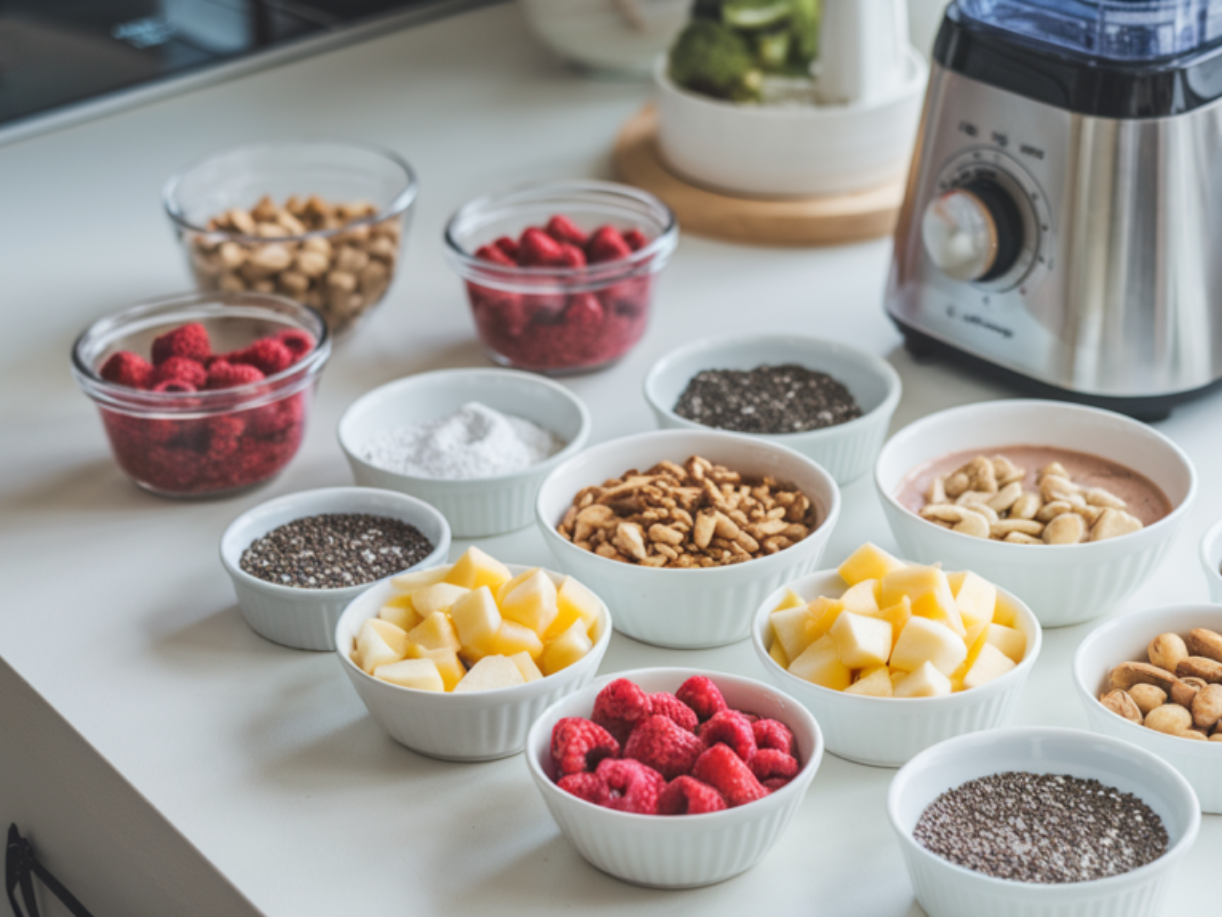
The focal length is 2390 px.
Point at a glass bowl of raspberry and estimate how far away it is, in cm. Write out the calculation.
Position in the image: (205, 389)
Endpoints: (93, 404), (323, 365)
Size in pixels = √((323 − 93)² + (404 − 365)²) = 233 px
True size ≈ 10.1 cm
Distance from the camera = focal length × true size / size in pixels = 2390 × 10.1 / 233 = 103.6 cm
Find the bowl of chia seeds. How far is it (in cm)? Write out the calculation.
Position in the image: (1042, 825)
Endpoints: (888, 818), (1200, 828)
Size in pixels = √((1200 − 888)² + (828 − 818)²) = 312 px
True size ≈ 10.7 cm
Distance from the camera = focal length × true size / size in pixels = 2390 × 10.7 / 312 = 82.0 cm
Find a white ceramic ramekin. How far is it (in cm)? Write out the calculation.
Position in the image: (1040, 566)
Endpoints: (877, 468), (1174, 531)
Size in pixels = √((1174 − 877)² + (531 − 468)²) = 304 px
True size ≈ 12.4 cm
Distance from the camera = focal length × true size / size in pixels = 2390 × 12.4 / 304 = 97.5 cm
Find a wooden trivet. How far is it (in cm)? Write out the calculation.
Position in the image: (749, 210)
Endpoints: (615, 166), (887, 232)
Size in pixels = √((887 − 615)² + (232 − 166)²) = 280 px
True size ≈ 14.8 cm
Distance from the camera = focal length × true size / size in pixels = 2390 × 14.8 / 280 = 126.3 cm
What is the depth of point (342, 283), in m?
1.14
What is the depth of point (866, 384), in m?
1.08
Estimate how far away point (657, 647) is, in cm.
95.7
